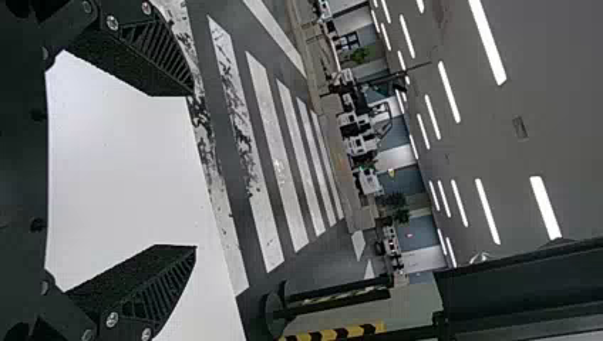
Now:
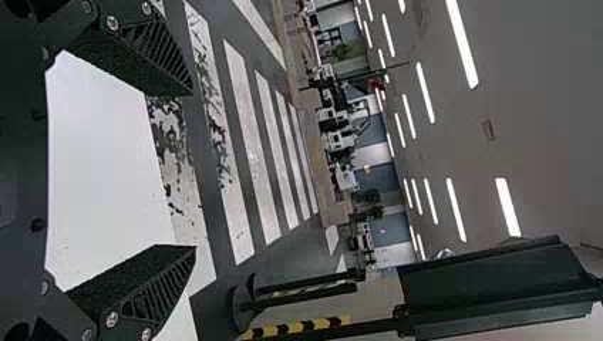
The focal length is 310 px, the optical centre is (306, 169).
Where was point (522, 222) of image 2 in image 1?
[562, 222]
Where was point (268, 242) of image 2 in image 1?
[296, 249]
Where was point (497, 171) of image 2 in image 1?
[530, 169]
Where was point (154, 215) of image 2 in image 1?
[203, 226]
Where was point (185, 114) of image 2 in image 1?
[214, 125]
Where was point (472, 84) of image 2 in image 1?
[500, 81]
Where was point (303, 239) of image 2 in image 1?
[330, 245]
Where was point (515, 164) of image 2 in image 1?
[551, 161]
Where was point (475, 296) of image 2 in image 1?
[520, 301]
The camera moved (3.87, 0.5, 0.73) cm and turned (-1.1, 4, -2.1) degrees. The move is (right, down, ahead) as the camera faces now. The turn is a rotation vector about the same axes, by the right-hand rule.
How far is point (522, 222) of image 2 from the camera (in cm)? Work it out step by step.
In image 1: (562, 222)
Lens distortion: small
With the camera's turn undone = (562, 222) rotated by (1.1, -4, 2.1) degrees = (525, 222)
Shift in x = 525 − 522 = 3 px, too small to triangulate
Depth by eye ≈ 344.1 cm
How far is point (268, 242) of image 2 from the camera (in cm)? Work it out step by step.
In image 1: (296, 249)
Lens distortion: small
With the camera's turn undone = (296, 249) rotated by (1.1, -4, 2.1) degrees = (272, 242)
Shift in x = 272 − 268 = 4 px, too small to triangulate
Depth by eye ≈ 321.9 cm
